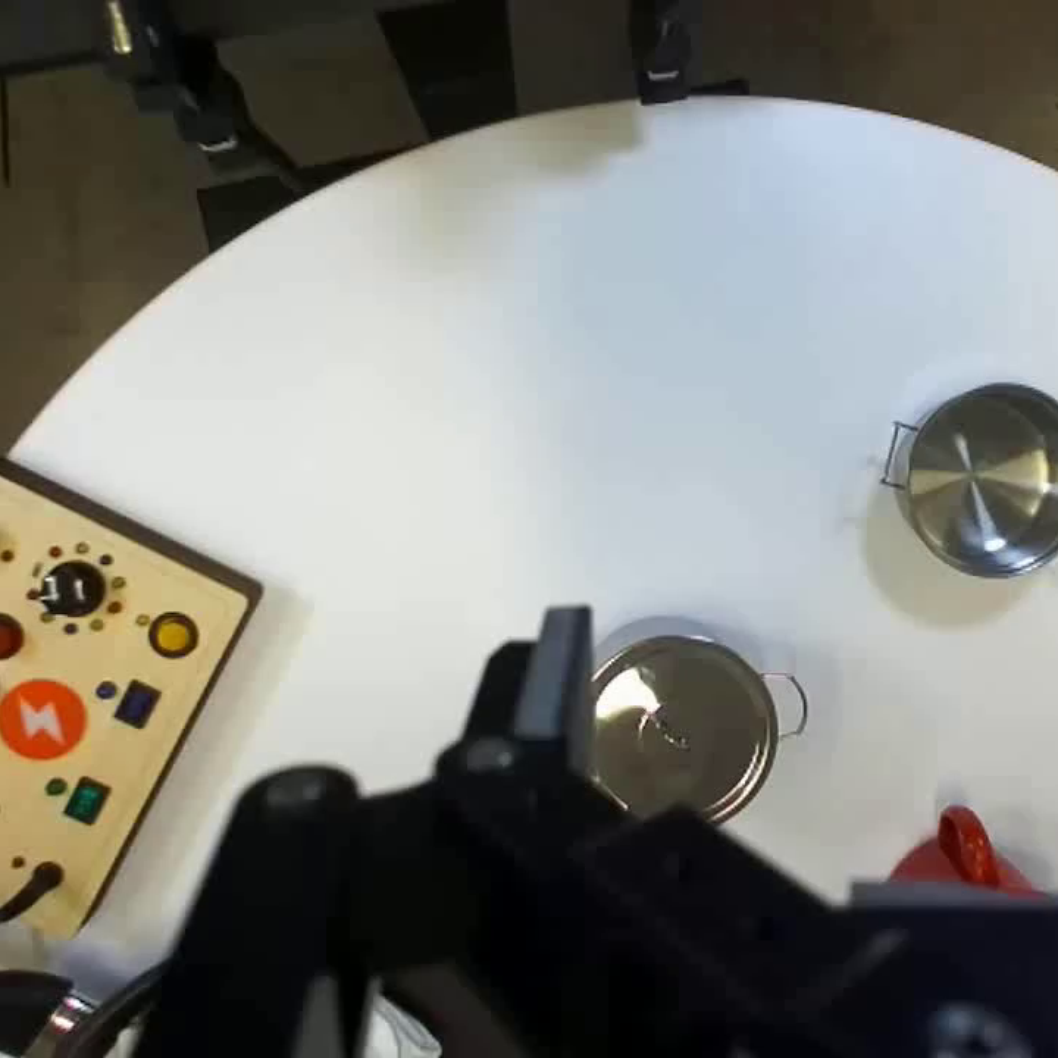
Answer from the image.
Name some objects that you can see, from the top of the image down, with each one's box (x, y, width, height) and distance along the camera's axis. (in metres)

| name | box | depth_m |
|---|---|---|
| silver metal pot | [592, 619, 218, 202] | 0.509 |
| red mug | [889, 805, 150, 90] | 0.566 |

